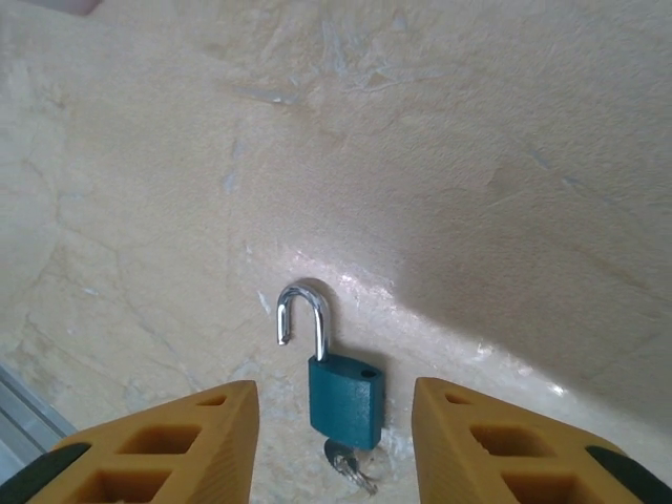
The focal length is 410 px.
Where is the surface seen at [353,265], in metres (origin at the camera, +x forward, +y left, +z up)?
(0.127, -0.006, -0.005)

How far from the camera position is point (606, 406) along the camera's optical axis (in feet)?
0.330

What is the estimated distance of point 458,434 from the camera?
6.8 cm

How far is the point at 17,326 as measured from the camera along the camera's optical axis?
0.251 meters

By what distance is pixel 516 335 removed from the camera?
0.353 feet

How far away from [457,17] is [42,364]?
281 millimetres

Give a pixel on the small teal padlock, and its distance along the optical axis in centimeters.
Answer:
(347, 399), 12.6 centimeters

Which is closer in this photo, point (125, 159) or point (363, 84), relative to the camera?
point (363, 84)

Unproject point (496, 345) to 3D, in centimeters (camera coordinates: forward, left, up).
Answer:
(11.1, -4.4, -2.6)

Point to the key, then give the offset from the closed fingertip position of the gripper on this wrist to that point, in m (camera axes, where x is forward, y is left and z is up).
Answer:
[352, 467], offset (0.050, -0.006, -0.042)

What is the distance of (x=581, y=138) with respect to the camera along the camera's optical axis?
92mm

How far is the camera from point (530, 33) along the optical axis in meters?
0.092

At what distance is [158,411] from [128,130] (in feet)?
0.417

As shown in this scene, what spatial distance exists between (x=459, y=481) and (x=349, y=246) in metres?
0.075

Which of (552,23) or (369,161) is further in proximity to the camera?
(369,161)

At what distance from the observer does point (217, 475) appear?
66 millimetres

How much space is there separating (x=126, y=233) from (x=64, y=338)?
0.093m

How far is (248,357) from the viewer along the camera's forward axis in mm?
158

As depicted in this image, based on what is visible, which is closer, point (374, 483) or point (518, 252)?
point (518, 252)
